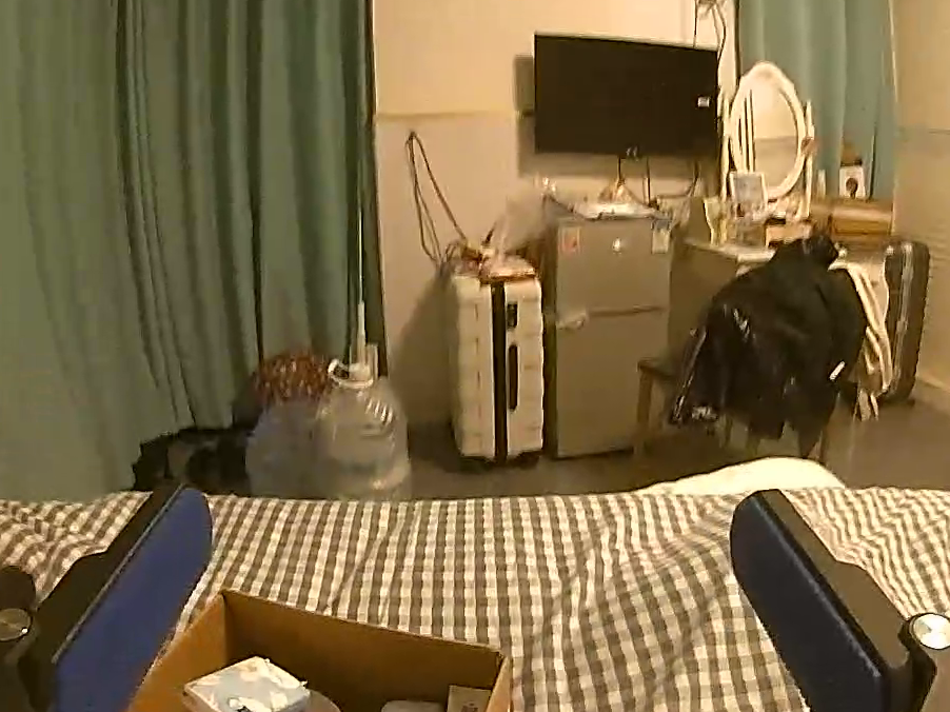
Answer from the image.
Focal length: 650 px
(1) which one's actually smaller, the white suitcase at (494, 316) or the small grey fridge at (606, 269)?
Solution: The white suitcase.
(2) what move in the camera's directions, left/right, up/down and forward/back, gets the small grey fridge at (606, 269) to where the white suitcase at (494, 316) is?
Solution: Left by 36 centimeters; down by 15 centimeters; back by 7 centimeters.
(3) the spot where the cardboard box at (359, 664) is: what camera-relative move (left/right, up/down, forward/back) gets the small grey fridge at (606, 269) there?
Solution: Left by 50 centimeters; down by 36 centimeters; back by 163 centimeters.
